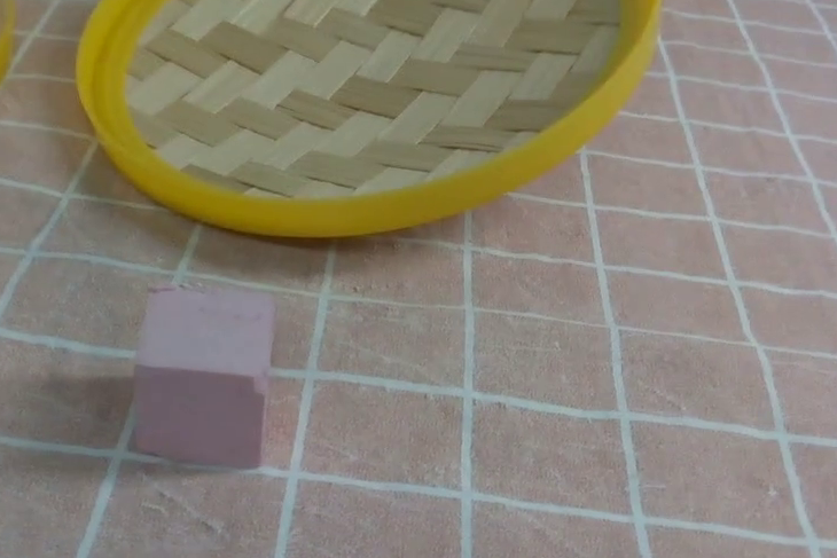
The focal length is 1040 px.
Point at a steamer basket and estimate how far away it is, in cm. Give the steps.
Location: (333, 92)
Opposite edges: (81, 95), (628, 95)
Apparent size = 628 - 81 = 547 px
Physical size ~ 20.6 cm
Distance from the camera = focal length * physical size / apparent size = 1040 * 20.6 / 547 = 39.2 cm
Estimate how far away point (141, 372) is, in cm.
26.7
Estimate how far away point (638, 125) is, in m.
0.454
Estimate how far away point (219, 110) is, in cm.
41.1
